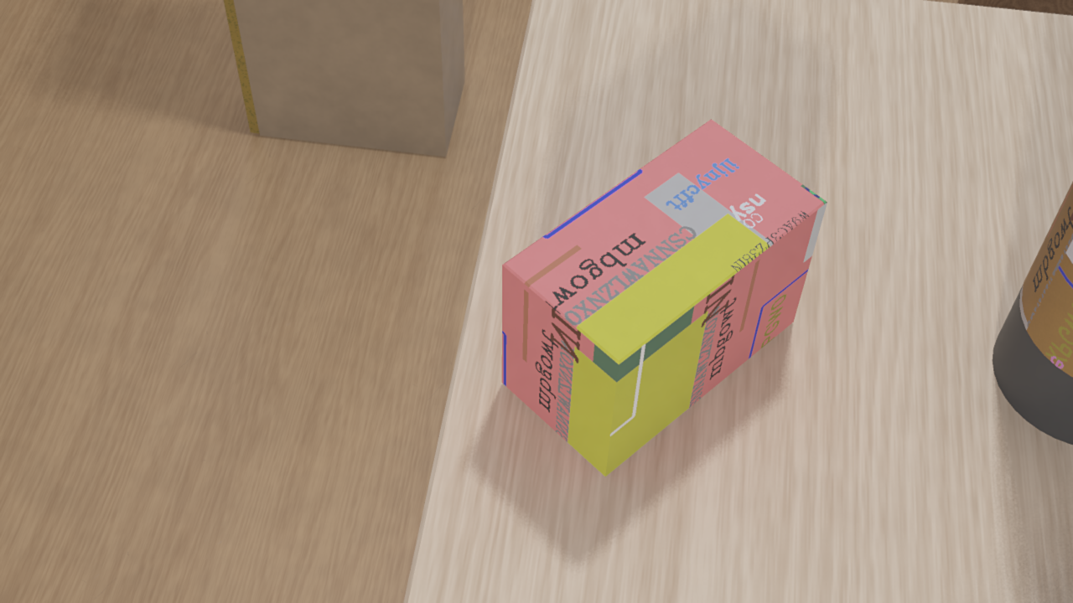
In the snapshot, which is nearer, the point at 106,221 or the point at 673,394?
the point at 673,394

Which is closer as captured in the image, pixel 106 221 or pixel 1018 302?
pixel 1018 302

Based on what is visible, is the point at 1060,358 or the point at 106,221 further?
the point at 106,221

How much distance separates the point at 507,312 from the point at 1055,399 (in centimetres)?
22.6

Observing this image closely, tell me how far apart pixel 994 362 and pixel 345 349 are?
3.918ft

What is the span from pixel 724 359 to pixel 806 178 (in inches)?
5.23

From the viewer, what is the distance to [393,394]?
5.454 feet

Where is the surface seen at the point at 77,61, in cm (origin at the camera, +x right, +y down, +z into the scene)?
(-67.8, -35.5, 201.2)

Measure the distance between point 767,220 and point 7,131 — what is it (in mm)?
1633

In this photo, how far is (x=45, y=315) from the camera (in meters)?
1.725

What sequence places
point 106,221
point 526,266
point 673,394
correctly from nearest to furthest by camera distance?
1. point 526,266
2. point 673,394
3. point 106,221

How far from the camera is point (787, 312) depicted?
0.590 metres

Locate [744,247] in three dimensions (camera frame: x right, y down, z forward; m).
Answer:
(0.080, -0.021, 0.525)

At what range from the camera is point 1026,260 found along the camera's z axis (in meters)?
0.630

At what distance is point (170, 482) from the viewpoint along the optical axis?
1.580 meters

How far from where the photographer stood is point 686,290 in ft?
1.678

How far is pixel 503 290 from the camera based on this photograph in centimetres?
53.0

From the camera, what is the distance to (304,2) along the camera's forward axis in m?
1.717

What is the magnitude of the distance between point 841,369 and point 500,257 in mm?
160

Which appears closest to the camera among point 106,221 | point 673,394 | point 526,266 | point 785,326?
point 526,266

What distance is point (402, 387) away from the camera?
5.475ft

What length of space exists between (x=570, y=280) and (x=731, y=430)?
0.108 m

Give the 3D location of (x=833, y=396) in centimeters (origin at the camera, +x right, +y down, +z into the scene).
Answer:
(12.7, 4.1, 58.1)
